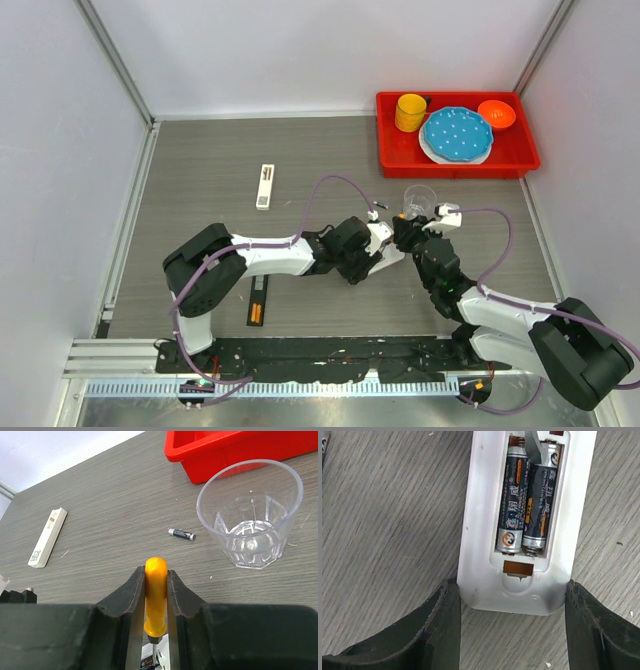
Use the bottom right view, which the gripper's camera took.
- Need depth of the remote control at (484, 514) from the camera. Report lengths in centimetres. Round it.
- 13cm
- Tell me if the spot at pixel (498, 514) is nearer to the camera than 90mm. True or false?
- False
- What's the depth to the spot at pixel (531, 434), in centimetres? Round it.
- 11cm
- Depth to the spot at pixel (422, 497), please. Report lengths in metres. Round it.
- 0.15m
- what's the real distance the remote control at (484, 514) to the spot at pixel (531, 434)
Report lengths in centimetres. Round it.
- 4cm
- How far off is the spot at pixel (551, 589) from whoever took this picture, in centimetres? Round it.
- 14cm
